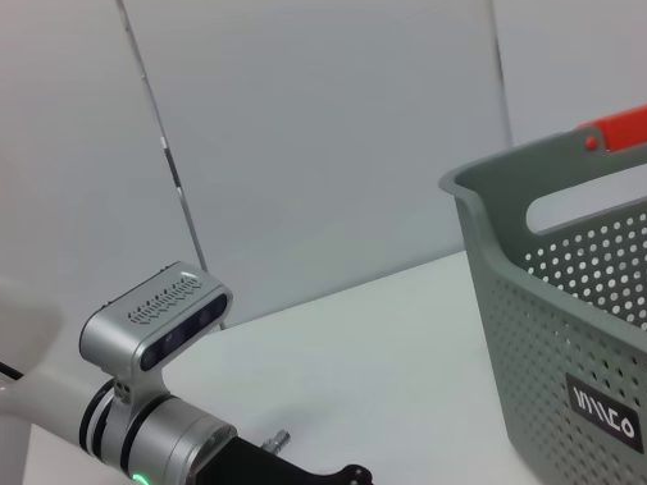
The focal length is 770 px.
Could you check which is nearer to the camera, pixel (646,161) or pixel (482,149)?
Looks like pixel (646,161).

Work out how far pixel (19,448) is from the camera's viewpoint.
Maybe 0.882 m.

How far is pixel (505,316) from me, looking through this camera?
Pixel (505,316) sits about 0.461 m away.

Could you estimate how far pixel (229,211) is from the camera?
Depth: 0.875 m.

What's the 3D distance pixel (51,416) to pixel (387,91)?
Somewhere around 0.525 m.

Checking: how far is pixel (387,91) from my camera right now?
Maybe 0.877 m.

